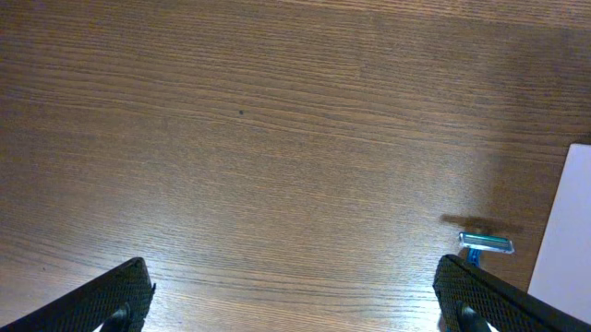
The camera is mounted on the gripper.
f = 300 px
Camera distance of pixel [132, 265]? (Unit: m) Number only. 0.086
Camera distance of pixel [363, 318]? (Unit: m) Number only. 0.290
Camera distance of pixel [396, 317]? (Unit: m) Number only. 0.287
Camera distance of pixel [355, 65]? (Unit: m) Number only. 0.248
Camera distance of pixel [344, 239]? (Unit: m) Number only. 0.276
